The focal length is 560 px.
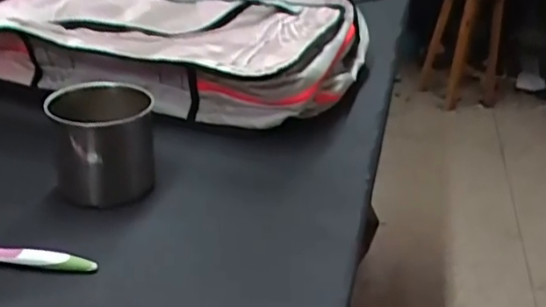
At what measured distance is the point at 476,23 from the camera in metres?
2.66

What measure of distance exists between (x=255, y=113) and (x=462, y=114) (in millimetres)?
2256

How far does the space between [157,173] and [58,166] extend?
0.328ft

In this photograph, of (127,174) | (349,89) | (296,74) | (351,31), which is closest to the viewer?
(127,174)

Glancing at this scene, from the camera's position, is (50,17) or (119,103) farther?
(50,17)

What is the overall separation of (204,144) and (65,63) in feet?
0.81

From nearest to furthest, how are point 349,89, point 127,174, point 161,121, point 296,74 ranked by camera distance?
point 127,174 → point 296,74 → point 161,121 → point 349,89

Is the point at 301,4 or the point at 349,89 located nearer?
the point at 349,89

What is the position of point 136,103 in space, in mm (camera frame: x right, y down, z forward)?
(-137, -51, 564)

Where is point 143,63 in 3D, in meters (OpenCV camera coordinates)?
(-0.166, -0.115, 0.718)

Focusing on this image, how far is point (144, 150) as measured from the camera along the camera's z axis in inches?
22.35

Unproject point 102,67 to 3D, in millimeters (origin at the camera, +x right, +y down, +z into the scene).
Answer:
(-227, -115, 744)

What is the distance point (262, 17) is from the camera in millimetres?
880

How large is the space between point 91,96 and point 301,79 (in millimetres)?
247

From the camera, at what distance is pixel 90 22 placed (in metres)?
0.87

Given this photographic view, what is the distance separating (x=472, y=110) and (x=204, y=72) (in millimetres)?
2381

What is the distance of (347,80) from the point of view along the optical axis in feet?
2.62

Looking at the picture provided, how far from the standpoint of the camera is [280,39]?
0.77 metres

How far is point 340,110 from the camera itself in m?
0.79

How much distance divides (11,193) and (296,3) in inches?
21.72

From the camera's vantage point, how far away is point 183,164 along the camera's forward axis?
0.63m

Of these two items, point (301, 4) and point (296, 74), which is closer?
point (296, 74)

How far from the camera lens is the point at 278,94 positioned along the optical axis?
67.8 cm
